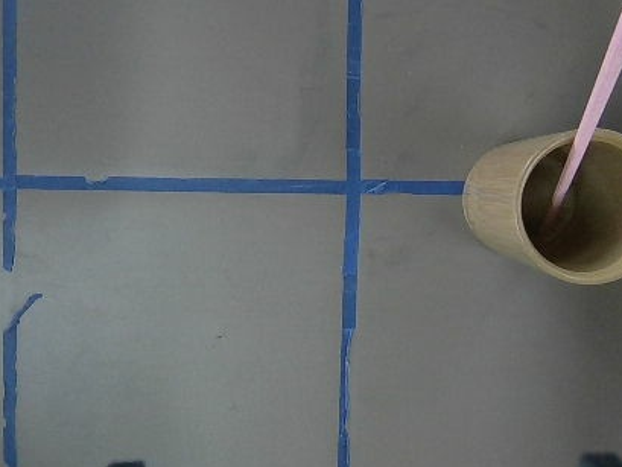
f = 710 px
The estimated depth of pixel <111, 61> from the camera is fifty centimetres.
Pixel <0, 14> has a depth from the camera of forty-nine centimetres.
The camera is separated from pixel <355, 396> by fifty-one centimetres.
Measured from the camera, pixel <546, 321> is fifty-one centimetres away.
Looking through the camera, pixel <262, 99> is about fifty centimetres away.
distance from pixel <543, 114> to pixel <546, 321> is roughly fifteen centimetres
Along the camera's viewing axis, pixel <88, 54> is forty-nine centimetres out.
